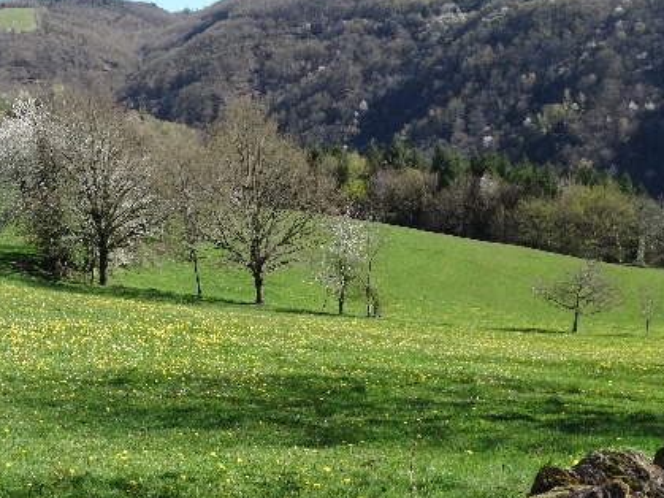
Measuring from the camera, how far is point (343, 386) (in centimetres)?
1787

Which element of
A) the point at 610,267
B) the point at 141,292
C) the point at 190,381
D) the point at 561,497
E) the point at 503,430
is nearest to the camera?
the point at 561,497

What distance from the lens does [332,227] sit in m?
49.7

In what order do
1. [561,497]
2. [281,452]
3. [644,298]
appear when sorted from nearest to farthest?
[561,497]
[281,452]
[644,298]

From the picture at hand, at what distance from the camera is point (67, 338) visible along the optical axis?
21389 mm

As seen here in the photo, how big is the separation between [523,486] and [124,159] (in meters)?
32.6

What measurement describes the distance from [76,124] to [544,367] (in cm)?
2651

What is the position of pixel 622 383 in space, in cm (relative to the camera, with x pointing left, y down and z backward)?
(-712, 339, -2172)

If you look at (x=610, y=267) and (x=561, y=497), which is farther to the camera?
(x=610, y=267)

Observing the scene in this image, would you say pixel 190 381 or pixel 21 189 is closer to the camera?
pixel 190 381

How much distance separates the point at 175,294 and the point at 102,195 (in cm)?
673

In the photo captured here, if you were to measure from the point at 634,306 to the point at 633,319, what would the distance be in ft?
11.7

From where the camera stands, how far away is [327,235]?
1920 inches

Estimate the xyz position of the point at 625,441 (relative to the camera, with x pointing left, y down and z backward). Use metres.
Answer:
(-4.55, 3.08, -13.72)

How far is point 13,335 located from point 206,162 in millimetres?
25302

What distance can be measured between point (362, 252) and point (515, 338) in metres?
13.7

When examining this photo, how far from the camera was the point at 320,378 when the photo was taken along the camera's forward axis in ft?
61.4

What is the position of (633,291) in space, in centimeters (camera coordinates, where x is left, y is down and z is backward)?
(-2570, 375, -7582)

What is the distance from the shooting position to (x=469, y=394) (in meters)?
17.9

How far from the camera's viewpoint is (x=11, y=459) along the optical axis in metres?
10.4

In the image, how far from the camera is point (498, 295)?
67638 millimetres

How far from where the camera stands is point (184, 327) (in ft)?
86.8

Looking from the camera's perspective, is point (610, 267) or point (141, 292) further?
point (610, 267)
